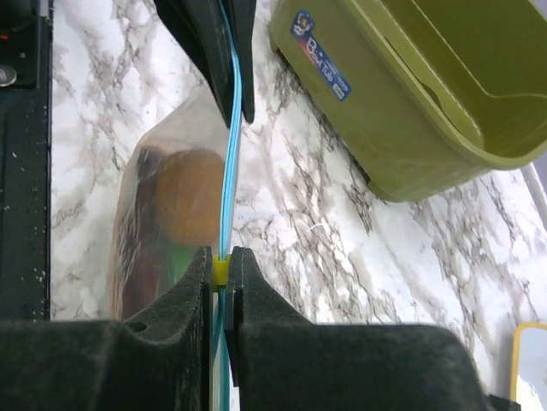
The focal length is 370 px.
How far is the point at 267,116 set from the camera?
50.5 centimetres

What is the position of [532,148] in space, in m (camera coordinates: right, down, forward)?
(0.268, -0.059, 0.406)

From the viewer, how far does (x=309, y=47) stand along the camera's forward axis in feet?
1.53

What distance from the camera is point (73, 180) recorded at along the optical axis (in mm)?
388

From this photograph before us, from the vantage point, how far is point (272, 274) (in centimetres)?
42.8

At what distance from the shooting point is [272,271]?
43.0 centimetres

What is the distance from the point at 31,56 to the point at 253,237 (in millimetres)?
340

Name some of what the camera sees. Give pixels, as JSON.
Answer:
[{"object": "zipper", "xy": [228, 184]}]

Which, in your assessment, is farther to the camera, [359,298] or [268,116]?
[268,116]

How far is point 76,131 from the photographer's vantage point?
1.336 feet

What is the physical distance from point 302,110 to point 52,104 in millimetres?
321

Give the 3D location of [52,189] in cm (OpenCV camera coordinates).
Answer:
(-23.6, -1.7, 37.6)

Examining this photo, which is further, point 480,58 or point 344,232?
point 480,58

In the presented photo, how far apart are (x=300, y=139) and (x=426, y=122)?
0.572ft

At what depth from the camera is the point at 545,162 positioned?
2.123ft

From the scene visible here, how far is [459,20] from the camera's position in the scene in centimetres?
56.5

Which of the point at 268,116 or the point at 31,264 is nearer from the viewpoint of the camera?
the point at 31,264

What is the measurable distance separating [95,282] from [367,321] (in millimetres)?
310
